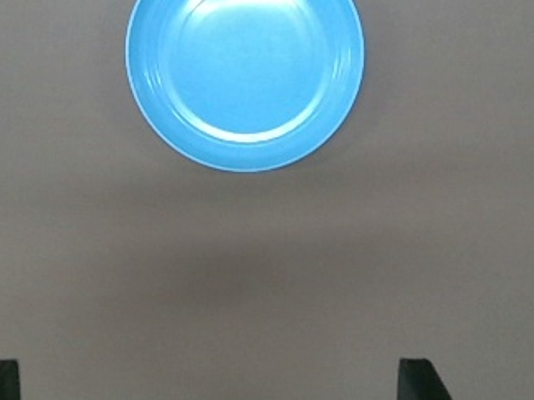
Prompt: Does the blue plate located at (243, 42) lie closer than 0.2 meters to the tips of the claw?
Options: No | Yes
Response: No

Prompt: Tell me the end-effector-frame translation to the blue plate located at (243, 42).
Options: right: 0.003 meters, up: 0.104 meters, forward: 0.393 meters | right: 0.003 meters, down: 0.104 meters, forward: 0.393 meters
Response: right: 0.003 meters, up: 0.104 meters, forward: 0.393 meters

